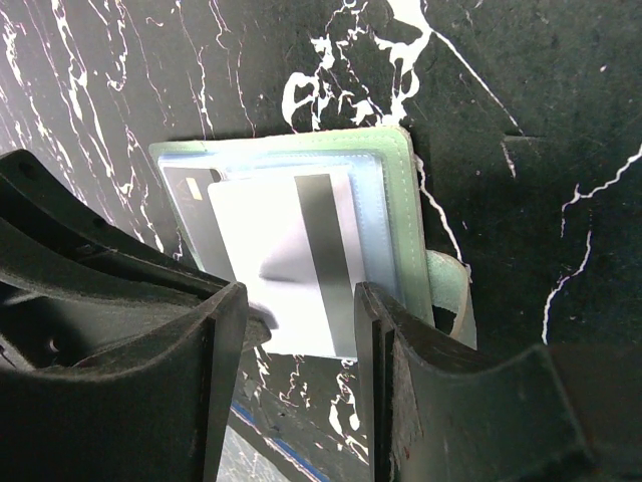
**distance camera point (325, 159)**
Somewhere near 132 mm.

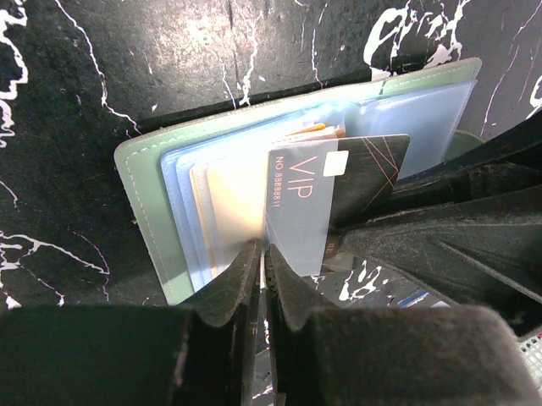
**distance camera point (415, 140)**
Somewhere near 154 mm.

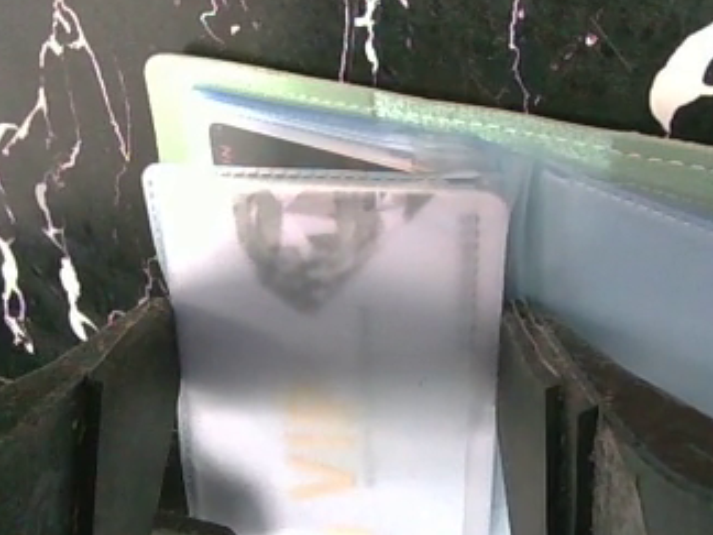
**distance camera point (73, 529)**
Somewhere near 92 mm.

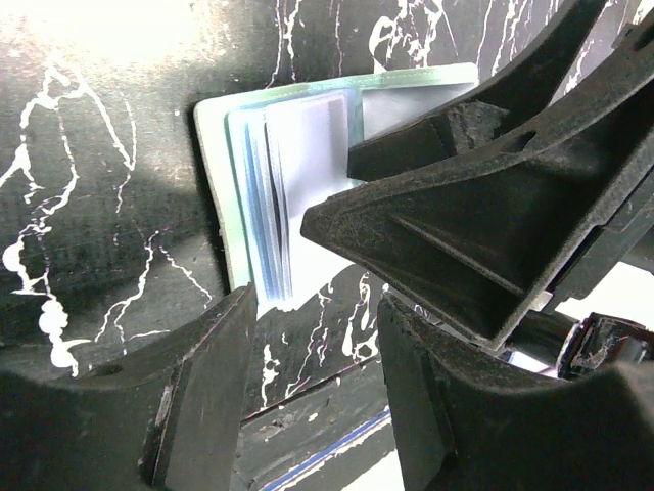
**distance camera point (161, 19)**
Somewhere near 135 mm.

